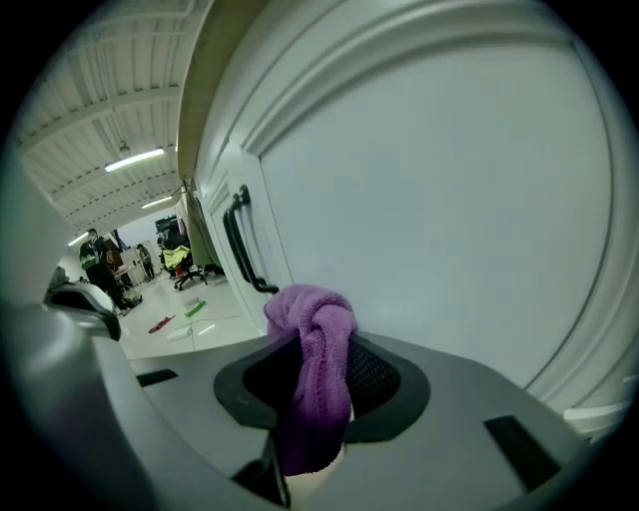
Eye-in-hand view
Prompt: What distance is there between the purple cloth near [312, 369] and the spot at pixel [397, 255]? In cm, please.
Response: 9.0

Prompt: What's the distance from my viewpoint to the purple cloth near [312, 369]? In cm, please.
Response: 8.7

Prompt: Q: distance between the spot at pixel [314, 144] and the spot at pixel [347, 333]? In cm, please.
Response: 11.1

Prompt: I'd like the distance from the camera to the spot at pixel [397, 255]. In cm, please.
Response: 6.0

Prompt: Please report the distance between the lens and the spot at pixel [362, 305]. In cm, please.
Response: 8.4

